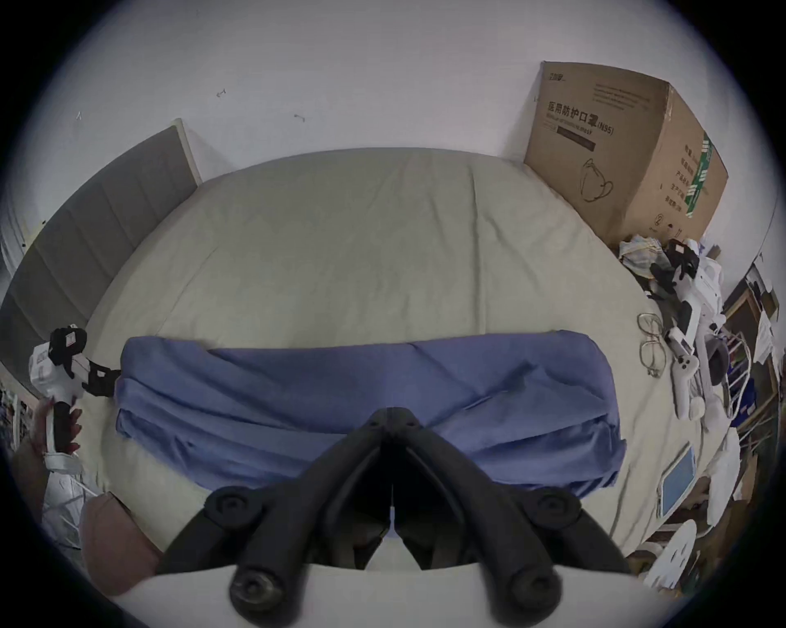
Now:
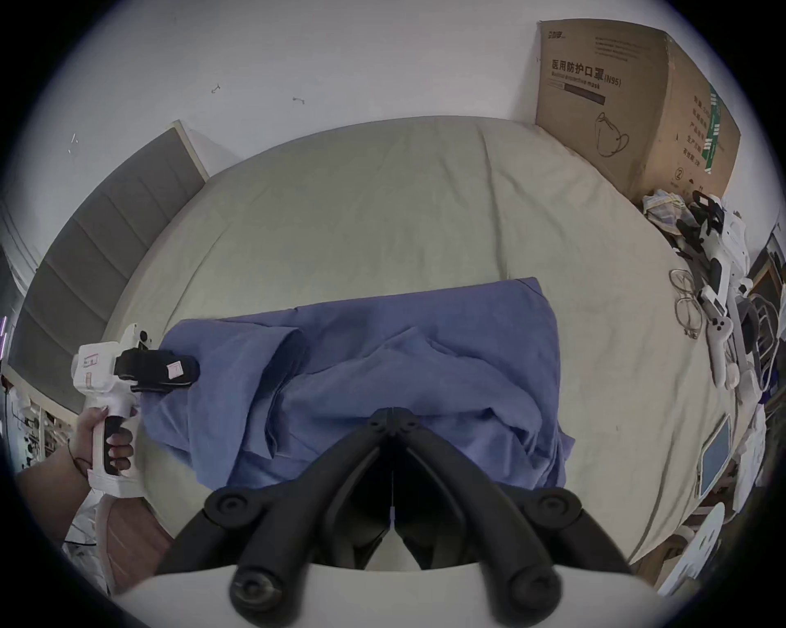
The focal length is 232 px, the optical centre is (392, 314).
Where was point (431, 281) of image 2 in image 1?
[412, 327]
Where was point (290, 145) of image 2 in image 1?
[286, 162]
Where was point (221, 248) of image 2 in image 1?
[211, 266]
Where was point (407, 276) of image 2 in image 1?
[390, 321]
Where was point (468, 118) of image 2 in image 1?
[460, 153]
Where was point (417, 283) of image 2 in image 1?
[399, 329]
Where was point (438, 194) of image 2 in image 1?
[425, 238]
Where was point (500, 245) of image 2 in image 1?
[477, 294]
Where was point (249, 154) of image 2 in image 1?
[244, 164]
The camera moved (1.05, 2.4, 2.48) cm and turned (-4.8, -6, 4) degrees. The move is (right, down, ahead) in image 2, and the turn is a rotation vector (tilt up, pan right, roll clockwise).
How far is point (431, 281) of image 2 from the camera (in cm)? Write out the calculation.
In image 1: (412, 327)
Lens distortion: small
Without the rotation = (412, 327) rotated by (4.8, 6, -4) degrees = (437, 305)
Disparity in y = 305 - 281 = 24 px
Pixels from centre = 305 - 314 = -9 px
Depth = (focal length * move down - pixels from centre * move ahead) / disparity = (232 * 2.4 - (-9) * 2.48) / 24 = (556.8 - (-22.32)) / 24 = 579.12 / 24 = 24.1 cm
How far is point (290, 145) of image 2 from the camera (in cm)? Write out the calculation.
In image 1: (286, 162)
Lens distortion: too large to triangulate
Depth by eye ≈ 66.5 cm
